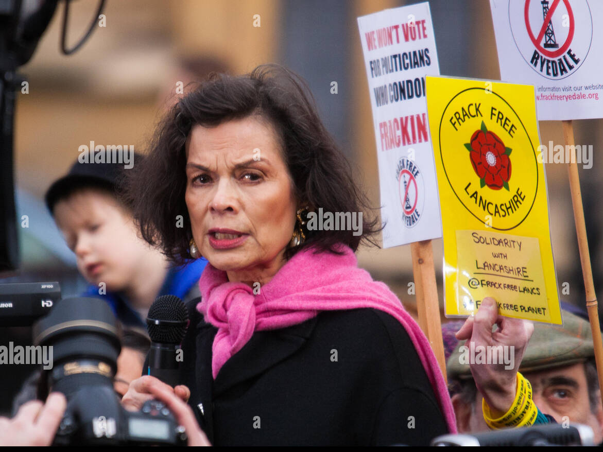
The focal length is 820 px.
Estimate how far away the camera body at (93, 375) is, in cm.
140.2
